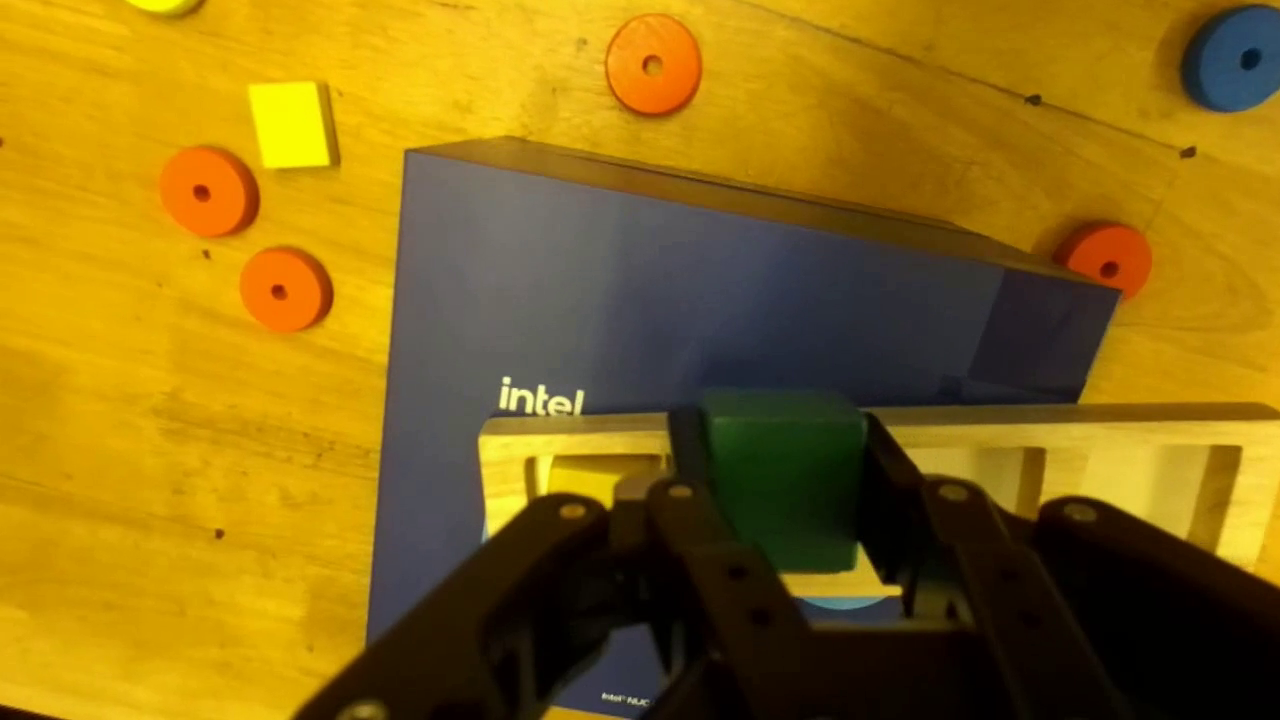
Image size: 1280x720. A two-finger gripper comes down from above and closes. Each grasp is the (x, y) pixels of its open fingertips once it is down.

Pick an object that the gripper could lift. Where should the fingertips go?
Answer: [[241, 128], [360, 126]]

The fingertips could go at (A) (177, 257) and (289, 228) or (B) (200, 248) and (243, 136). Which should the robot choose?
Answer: B

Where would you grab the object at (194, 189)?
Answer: [[128, 200], [302, 189]]

